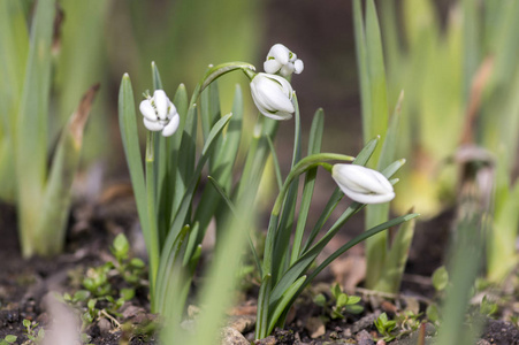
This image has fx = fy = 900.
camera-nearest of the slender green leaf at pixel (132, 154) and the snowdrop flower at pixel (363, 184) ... The snowdrop flower
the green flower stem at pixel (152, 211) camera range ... 32.6cm
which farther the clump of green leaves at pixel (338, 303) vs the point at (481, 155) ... The point at (481, 155)
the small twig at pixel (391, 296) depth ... 37.3cm
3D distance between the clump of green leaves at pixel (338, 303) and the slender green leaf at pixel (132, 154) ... 9.6cm
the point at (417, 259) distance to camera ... 44.2cm
